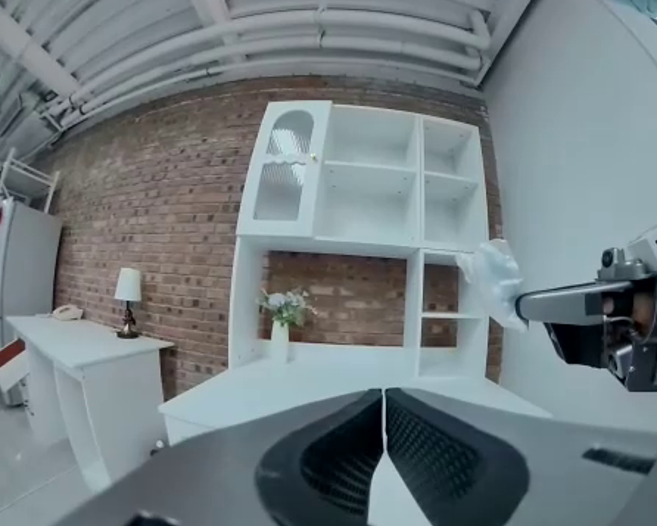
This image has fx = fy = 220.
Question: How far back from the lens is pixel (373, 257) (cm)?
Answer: It's 111.7 cm away.

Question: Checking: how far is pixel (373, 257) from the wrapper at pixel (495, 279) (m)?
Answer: Approximately 0.957 m.

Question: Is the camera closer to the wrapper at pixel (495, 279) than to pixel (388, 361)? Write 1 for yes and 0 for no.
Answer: 1

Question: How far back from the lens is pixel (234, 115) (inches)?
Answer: Its depth is about 54.6 in.

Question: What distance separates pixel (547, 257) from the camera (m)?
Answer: 0.715 m.

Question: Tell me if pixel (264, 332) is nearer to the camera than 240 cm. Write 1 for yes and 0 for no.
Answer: 1

